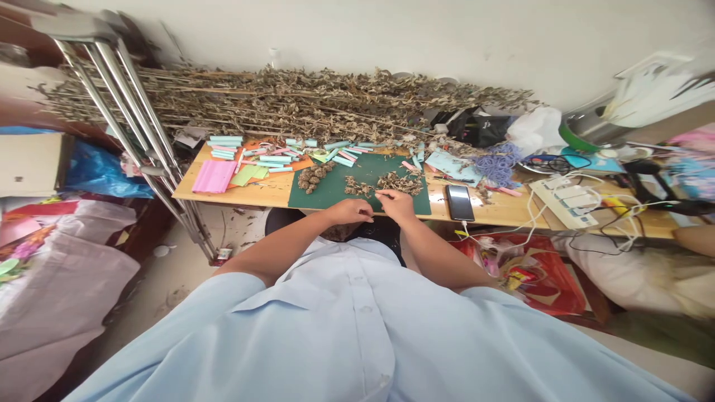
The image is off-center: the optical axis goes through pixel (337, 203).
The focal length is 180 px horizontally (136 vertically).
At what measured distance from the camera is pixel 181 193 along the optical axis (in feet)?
1.719

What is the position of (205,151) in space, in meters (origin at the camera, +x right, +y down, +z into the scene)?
(-0.436, -0.227, 0.587)

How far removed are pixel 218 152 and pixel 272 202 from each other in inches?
11.83

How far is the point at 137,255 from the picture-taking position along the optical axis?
3.246 feet

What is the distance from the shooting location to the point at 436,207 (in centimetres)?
57.6

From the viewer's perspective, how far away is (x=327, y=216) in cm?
44.6

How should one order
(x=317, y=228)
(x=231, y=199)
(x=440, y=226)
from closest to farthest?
(x=317, y=228)
(x=231, y=199)
(x=440, y=226)

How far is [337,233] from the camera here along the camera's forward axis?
120.5 cm

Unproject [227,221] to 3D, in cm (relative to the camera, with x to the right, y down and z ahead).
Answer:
(-74.1, 16.4, 120.1)

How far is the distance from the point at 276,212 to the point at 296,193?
168 mm

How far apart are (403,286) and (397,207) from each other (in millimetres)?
256

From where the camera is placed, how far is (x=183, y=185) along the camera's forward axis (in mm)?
534

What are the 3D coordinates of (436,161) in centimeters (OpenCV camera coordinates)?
(35.5, -19.8, 63.6)

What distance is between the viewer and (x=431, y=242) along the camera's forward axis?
1.350 feet

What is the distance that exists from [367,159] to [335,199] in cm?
23.6

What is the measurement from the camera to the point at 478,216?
57.6cm

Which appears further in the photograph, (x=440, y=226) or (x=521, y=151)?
(x=440, y=226)

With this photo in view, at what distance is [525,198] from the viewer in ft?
2.101

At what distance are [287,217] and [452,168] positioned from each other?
25.30 inches

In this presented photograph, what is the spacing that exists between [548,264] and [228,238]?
178.3 centimetres

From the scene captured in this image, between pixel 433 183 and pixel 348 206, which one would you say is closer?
pixel 348 206

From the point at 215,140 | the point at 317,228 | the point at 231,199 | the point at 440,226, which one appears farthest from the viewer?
the point at 440,226
